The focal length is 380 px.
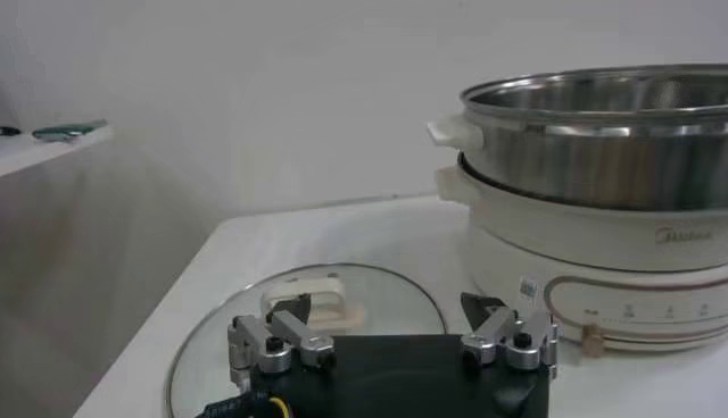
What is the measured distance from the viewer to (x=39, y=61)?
63.0cm

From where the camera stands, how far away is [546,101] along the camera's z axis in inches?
18.75

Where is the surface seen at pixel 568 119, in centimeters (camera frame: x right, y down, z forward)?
(15.1, -7.0, 27.5)

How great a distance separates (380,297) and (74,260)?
0.707 m

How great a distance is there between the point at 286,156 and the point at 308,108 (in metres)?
0.099

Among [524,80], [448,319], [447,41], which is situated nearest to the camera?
[448,319]

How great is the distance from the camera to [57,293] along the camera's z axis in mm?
809

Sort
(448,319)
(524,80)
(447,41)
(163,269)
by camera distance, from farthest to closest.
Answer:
(163,269)
(447,41)
(524,80)
(448,319)

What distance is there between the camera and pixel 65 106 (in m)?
0.660

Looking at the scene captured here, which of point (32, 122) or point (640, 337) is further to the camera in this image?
point (32, 122)

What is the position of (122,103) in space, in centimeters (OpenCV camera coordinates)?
(-42.9, -19.7, 66.0)

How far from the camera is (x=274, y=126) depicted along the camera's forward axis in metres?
0.680

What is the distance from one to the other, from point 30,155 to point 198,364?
319 mm

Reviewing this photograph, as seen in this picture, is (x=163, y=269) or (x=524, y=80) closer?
(x=524, y=80)

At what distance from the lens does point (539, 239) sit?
322mm

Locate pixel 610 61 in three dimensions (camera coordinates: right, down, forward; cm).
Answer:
(42.5, -26.4, 64.1)

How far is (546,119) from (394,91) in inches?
16.10

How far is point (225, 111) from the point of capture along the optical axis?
668 millimetres

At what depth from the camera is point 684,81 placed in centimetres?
42.5

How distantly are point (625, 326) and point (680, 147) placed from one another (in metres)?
0.152

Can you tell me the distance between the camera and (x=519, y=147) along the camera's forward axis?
30.9 cm

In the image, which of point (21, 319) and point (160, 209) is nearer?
point (160, 209)

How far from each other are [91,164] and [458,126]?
694mm
